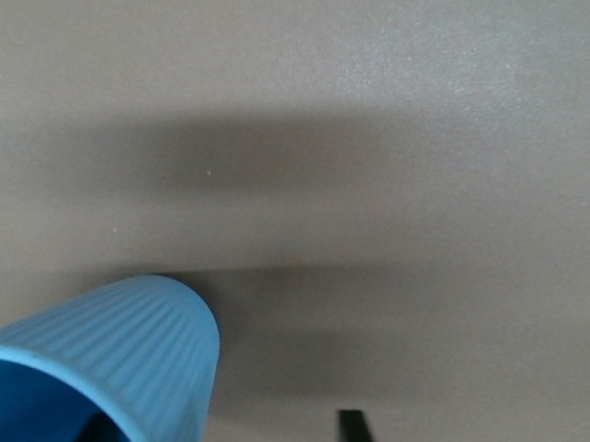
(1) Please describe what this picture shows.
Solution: The picture shows a blue cup with ribbed sides, partly cut off at the lower left, against a plain grey surface with soft shadows, and a small dark object at the bottom edge.
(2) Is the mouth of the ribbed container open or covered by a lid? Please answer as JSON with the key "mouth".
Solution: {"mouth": "open"}
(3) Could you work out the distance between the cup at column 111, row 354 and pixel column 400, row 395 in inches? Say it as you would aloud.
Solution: five inches
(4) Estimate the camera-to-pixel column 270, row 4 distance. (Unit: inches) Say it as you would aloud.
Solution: eight inches
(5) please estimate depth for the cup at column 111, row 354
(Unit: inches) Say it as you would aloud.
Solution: five inches
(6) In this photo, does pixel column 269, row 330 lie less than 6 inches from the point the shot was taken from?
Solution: no
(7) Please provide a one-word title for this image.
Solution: Cup
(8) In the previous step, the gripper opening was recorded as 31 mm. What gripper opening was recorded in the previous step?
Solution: The recorded gripper opening was 31 mm.
